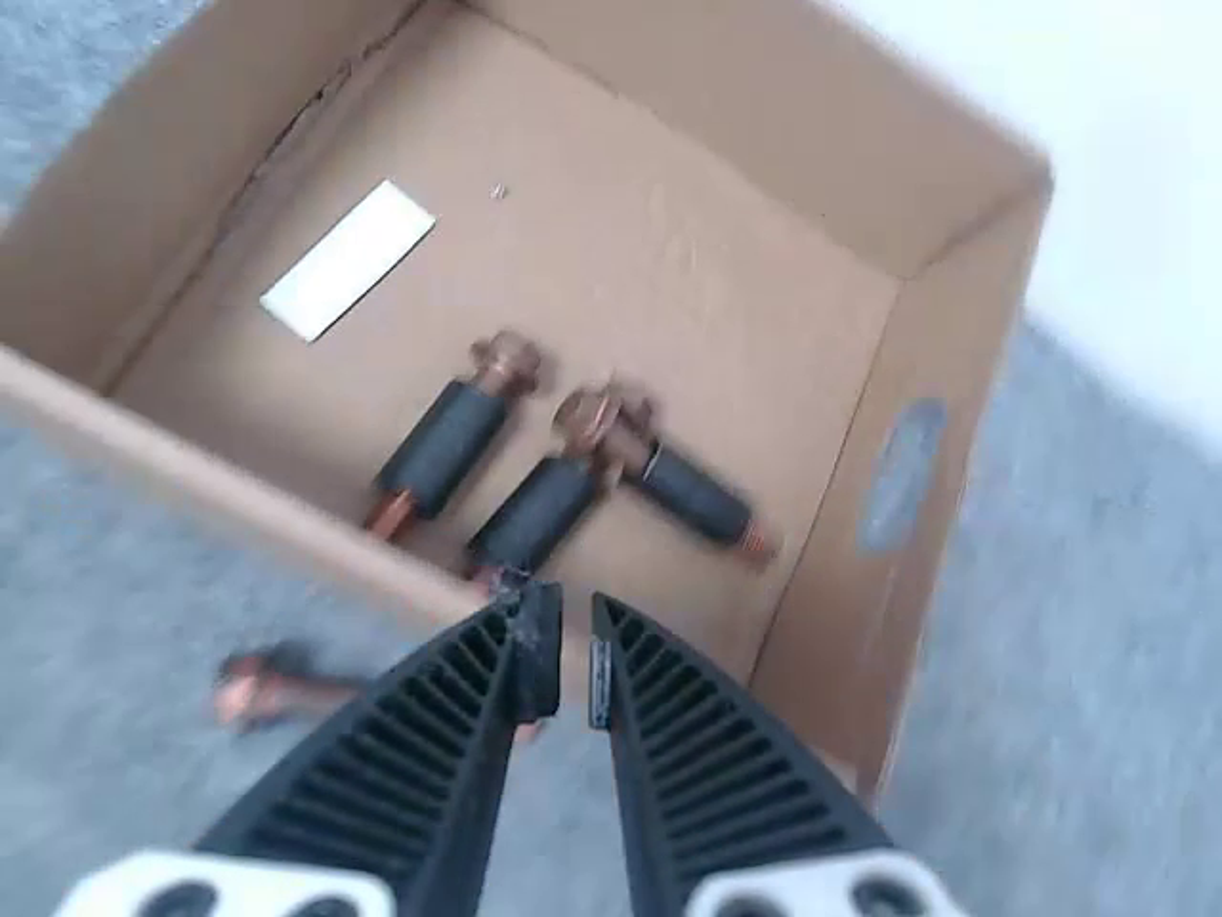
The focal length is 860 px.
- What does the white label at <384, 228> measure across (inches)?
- Around 0.7 inches across.
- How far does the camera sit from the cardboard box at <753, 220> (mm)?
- Around 281 millimeters.
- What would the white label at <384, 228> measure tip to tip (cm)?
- I'd guess 5.0 centimeters.
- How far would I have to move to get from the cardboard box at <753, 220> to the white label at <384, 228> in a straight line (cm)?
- It comes to 11.7 centimeters.
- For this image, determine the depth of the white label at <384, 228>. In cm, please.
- The camera is 23.8 centimeters from the white label at <384, 228>.
